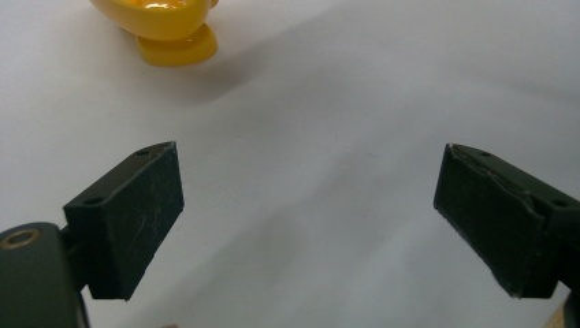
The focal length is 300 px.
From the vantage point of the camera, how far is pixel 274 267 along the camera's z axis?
142 mm

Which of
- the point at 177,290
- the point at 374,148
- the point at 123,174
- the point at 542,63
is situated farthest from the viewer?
the point at 542,63

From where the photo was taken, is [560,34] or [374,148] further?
[560,34]

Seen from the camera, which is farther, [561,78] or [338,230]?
[561,78]

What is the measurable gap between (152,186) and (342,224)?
0.10 meters

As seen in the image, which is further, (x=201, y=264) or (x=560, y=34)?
(x=560, y=34)

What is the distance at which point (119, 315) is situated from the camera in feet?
0.42

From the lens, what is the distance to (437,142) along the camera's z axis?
18.2cm

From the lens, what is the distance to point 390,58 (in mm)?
216

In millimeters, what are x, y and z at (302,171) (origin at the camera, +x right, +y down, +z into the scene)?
(7, 4, 167)

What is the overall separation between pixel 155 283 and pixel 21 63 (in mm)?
176

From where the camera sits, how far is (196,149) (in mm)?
170

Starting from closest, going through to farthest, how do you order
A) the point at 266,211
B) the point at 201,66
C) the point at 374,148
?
the point at 266,211 → the point at 374,148 → the point at 201,66

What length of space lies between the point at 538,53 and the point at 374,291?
0.23m

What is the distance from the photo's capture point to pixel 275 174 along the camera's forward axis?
16.5 cm

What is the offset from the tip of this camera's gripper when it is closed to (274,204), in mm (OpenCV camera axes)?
(-13, 26, 49)

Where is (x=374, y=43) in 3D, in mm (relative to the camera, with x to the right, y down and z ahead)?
(63, -92, 223)

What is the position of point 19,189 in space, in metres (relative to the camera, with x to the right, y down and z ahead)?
(-0.141, 0.013, 0.153)

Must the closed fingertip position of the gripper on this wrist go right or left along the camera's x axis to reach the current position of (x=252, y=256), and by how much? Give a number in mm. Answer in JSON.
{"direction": "left", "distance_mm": 23}

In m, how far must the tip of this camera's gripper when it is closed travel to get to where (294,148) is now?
0.07

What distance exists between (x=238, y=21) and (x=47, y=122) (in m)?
0.14

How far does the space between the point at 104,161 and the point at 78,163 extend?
0.045 feet

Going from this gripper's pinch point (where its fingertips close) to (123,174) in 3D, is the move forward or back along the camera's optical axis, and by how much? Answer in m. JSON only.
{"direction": "back", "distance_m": 0.031}

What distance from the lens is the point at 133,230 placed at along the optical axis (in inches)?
2.94

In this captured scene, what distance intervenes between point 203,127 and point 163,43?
6.4 centimetres

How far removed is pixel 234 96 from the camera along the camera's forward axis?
0.624 feet

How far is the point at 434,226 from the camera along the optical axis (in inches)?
6.17
